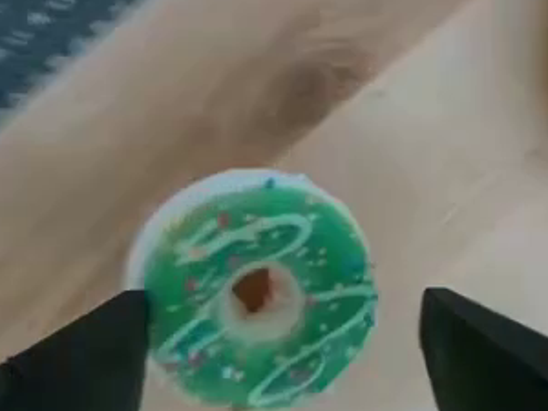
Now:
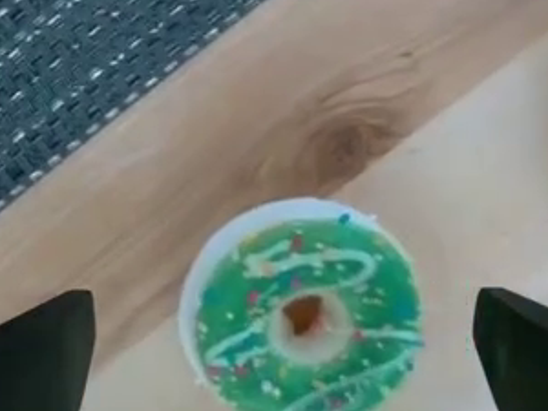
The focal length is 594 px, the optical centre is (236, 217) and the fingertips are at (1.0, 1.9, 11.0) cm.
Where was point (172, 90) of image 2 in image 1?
[122, 33]
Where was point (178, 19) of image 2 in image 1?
out of view
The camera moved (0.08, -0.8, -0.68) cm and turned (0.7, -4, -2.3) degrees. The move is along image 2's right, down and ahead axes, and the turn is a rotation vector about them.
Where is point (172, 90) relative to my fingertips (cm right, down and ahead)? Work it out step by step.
Match in image 1: (122, 33)
Lens distortion: small
With the camera's turn undone = (122, 33) rotated by (-0.7, 4, 2.3) degrees = (172, 39)
Disparity in y = 39 - 90 = -51 px
Pixels from centre = 39 - 217 = -178 px
Depth = (focal length · move down - pixels from centre · move ahead) / disparity = (594 · (-0.8) - (-178) · (-0.68)) / (-51) = (-475.2 - 121.04) / (-51) = -596.24 / (-51) = 11.7 cm
Right of the camera = (x - centre x) · depth / focal length = (172 - 236) · 11.7 / 594 = -1.3 cm
Down from the camera = (y - centre y) · depth / focal length = (90 - 217) · 11.7 / 594 = -2.5 cm
Offset = (right, down, depth) - fingertips = (-1.3, -2.5, 11.7) - (1.0, 1.9, 11.0) = (-2.3, -4.4, 0.7) cm
Between the fingers? no
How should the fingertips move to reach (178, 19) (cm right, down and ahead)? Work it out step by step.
Match in image 1: out of view, so can't triangulate
Depth by eye ≈ 11.5 cm
Right of the camera = (x - centre x) · depth / focal length = (178 - 236) · 11.5 / 594 = -1.1 cm
Down from the camera = (y - centre y) · depth / focal length = (19 - 217) · 11.5 / 594 = -3.8 cm
Offset = (right, down, depth) - fingertips = (-1.1, -3.8, 11.5) - (1.0, 1.9, 11.0) = (-2.1, -5.7, 0.5) cm
Between the fingers? no
